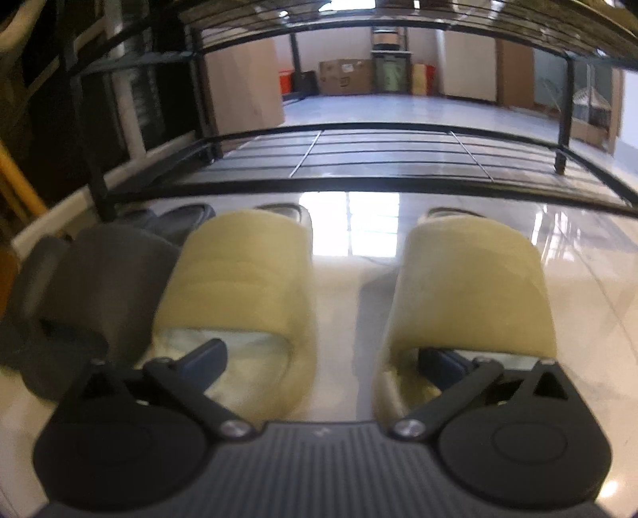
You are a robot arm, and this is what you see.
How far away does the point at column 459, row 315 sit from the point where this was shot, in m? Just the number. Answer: 0.114
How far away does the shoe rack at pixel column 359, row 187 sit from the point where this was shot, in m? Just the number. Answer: 0.267
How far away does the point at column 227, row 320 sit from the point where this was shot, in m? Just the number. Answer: 0.138
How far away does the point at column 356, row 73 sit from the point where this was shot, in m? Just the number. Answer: 2.231
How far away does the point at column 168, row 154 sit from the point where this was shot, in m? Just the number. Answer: 0.489
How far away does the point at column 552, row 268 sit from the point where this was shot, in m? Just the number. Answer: 0.212
